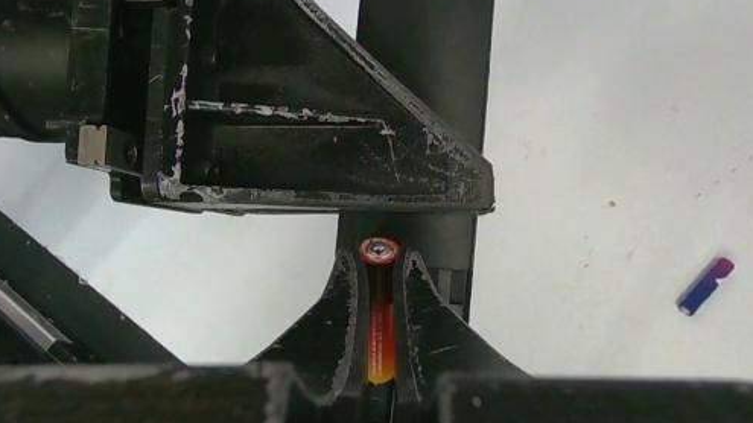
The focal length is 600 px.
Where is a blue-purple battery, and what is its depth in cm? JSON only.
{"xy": [694, 297], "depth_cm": 36.4}
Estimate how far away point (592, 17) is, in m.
0.453
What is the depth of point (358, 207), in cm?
15.6
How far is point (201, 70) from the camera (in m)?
0.156
